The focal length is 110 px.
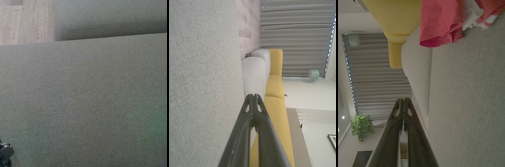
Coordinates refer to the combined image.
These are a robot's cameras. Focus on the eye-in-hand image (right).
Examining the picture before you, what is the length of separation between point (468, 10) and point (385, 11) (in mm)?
570

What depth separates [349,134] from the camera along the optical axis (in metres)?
3.202

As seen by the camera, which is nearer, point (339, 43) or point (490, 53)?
point (490, 53)

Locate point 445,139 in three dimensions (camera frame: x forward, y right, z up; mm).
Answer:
(260, 55, -128)

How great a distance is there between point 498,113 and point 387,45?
360.4 cm

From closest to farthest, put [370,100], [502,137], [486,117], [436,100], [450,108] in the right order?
[502,137]
[486,117]
[450,108]
[436,100]
[370,100]

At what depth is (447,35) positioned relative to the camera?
0.213 meters

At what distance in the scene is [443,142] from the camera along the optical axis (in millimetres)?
274

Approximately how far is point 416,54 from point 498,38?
584 millimetres

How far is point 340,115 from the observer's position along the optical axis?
312.0cm

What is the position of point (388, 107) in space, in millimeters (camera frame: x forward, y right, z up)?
(3888, -1173, -868)

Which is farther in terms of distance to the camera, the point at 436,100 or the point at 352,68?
the point at 352,68

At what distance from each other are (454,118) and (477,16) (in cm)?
16.3

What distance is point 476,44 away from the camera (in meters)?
0.174

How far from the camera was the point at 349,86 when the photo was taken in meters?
3.422

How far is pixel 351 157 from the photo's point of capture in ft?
7.855

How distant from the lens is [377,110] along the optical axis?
3.841m
